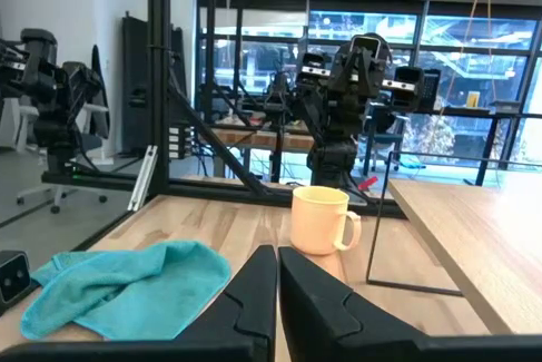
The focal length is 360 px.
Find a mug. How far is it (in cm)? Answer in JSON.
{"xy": [319, 206], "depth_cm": 53.7}
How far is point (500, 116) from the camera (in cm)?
398.8
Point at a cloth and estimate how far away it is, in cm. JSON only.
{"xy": [134, 294], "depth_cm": 40.8}
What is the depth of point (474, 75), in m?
4.188
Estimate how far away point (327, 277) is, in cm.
8.3
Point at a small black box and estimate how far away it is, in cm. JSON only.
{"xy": [0, 273], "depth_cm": 37.0}
